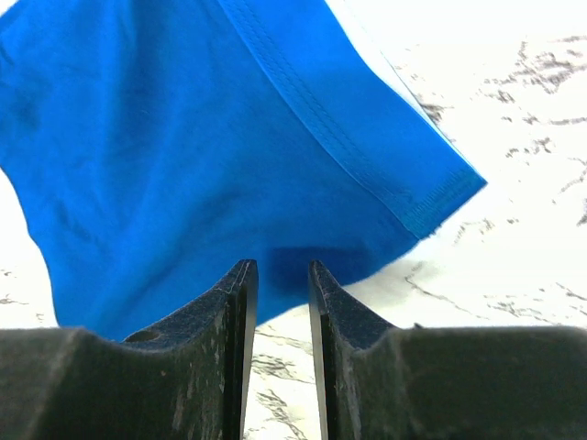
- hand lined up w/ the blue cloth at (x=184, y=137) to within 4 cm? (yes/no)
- no
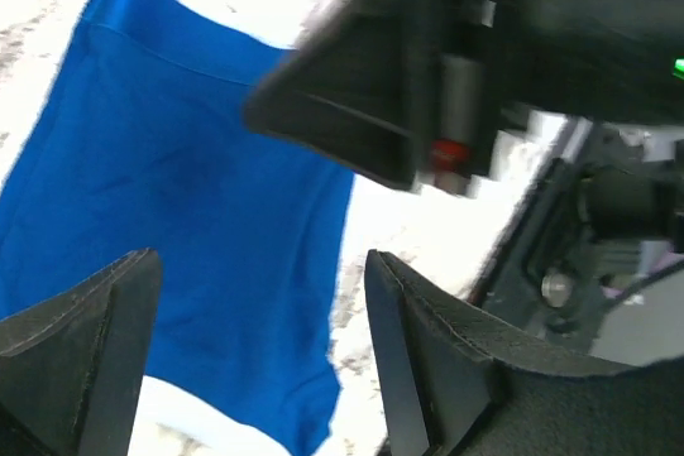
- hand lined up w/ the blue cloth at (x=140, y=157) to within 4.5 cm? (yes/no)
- no
